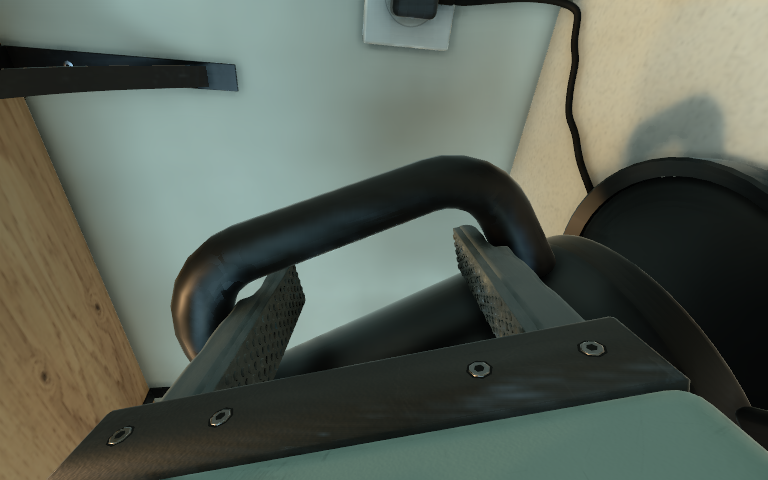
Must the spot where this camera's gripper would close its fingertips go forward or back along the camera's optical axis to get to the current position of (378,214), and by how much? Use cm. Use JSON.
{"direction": "back", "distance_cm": 5.1}

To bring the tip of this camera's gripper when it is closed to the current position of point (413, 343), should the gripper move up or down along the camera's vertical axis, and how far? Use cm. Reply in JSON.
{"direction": "down", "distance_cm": 3.0}

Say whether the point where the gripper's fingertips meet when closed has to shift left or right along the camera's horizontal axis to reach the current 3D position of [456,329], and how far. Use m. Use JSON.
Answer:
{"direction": "right", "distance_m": 0.034}

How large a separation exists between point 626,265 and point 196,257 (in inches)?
6.75

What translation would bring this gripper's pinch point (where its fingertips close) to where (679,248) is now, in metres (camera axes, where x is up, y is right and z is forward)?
(0.008, 0.181, 0.026)

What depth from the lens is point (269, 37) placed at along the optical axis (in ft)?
1.067

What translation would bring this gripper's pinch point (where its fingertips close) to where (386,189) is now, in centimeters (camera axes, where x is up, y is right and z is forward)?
(3.3, 0.5, -5.1)

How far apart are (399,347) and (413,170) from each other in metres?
0.073

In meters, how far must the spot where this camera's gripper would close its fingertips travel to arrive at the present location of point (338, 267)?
0.301

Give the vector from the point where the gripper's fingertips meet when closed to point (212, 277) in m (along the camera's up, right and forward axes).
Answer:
(-0.001, -0.060, -0.054)

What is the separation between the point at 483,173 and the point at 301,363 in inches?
4.51

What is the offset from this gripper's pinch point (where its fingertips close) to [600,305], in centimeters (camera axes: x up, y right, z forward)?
(-1.2, 8.6, -5.1)

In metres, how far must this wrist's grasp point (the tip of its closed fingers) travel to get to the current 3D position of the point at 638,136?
0.222

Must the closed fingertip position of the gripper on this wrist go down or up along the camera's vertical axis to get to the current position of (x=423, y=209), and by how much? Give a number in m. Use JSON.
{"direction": "up", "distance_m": 0.025}

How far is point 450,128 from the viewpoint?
1.299ft

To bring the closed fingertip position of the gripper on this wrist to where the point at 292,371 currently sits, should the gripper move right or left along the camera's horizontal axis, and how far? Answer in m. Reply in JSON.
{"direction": "left", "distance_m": 0.037}

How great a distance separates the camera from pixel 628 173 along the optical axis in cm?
24.1

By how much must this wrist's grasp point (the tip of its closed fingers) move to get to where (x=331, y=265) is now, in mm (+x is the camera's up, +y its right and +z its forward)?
(-21, -68, 291)

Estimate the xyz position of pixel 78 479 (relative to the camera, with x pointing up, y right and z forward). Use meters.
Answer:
(-0.042, -0.053, 0.061)

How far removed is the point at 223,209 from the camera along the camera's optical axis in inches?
16.18
